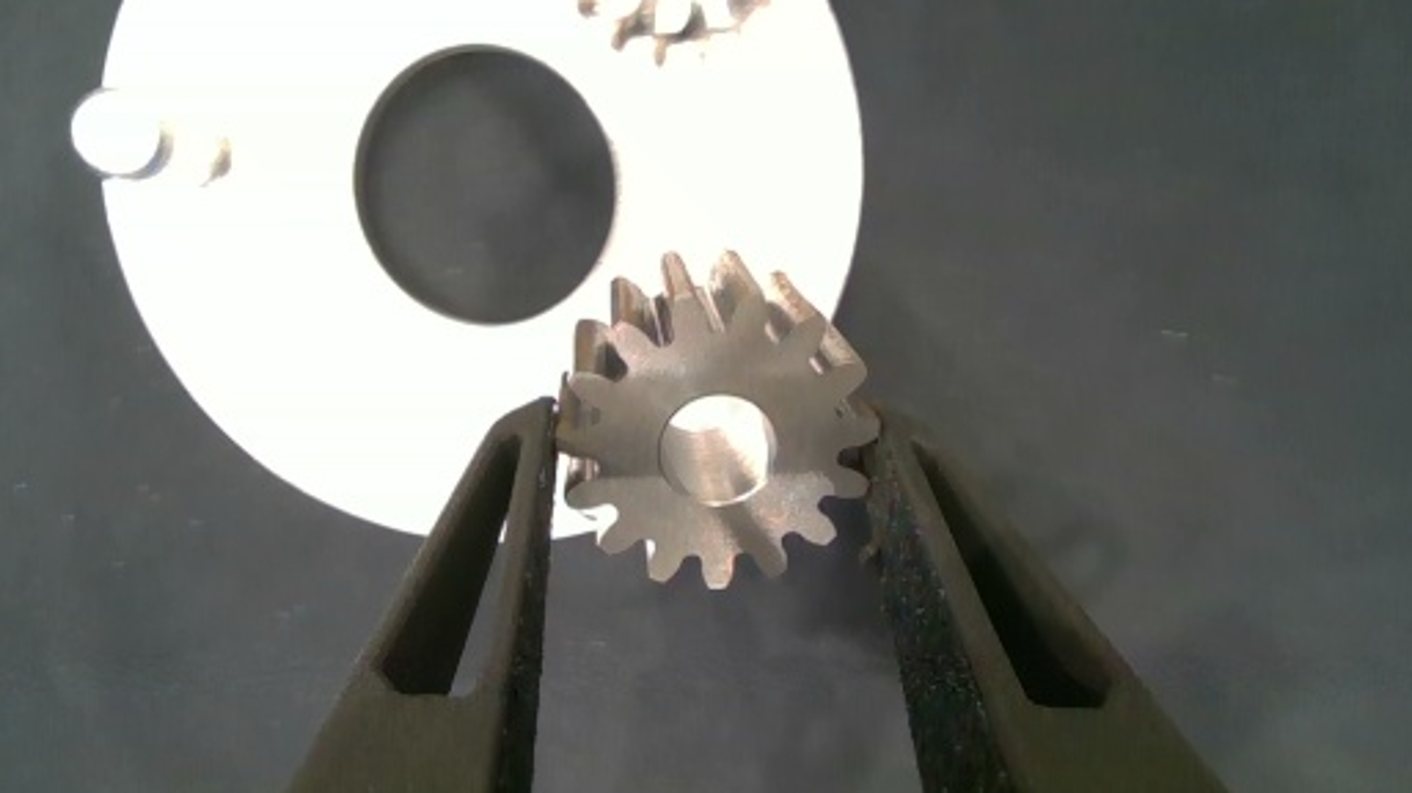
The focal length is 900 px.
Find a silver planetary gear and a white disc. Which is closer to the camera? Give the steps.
Silver planetary gear: at (714, 461), depth ~ 11.6 cm
White disc: at (276, 293), depth ~ 16.5 cm
Compare the depths: 11.6 < 16.5
Answer: silver planetary gear
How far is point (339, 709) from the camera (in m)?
0.075
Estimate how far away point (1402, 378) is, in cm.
19.1
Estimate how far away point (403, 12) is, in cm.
15.4
